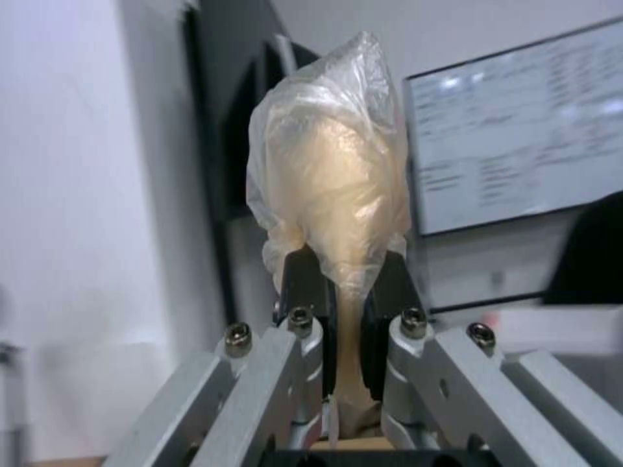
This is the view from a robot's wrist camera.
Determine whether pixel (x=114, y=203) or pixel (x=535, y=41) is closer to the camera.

pixel (x=114, y=203)

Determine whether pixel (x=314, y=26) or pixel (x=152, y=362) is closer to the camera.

pixel (x=152, y=362)

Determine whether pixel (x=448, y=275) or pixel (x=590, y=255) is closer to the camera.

pixel (x=590, y=255)

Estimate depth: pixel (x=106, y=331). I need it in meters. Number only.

0.76

